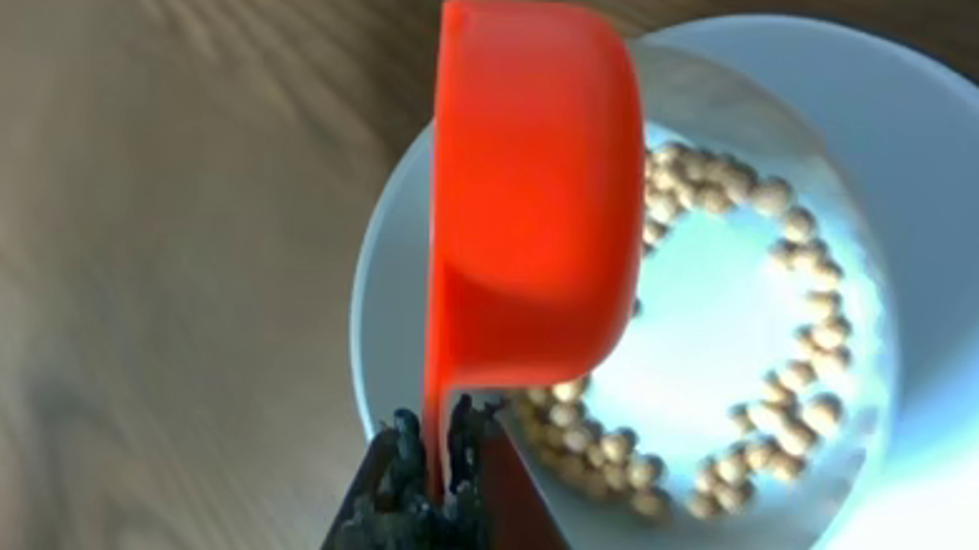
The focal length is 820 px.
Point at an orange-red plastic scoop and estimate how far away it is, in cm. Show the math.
Location: (538, 101)
Opposite edges: (432, 243), (637, 252)
Apparent size = sqrt((637 - 432)^2 + (252 - 243)^2) = 205 px
Real size ≈ 2.6 cm
Distance from the camera = focal length * real size / apparent size = 820 * 2.6 / 205 = 10.4 cm
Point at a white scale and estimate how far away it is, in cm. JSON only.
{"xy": [972, 212], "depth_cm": 16.6}
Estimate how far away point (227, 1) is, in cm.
40.6
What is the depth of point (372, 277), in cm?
20.7
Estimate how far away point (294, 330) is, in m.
0.339
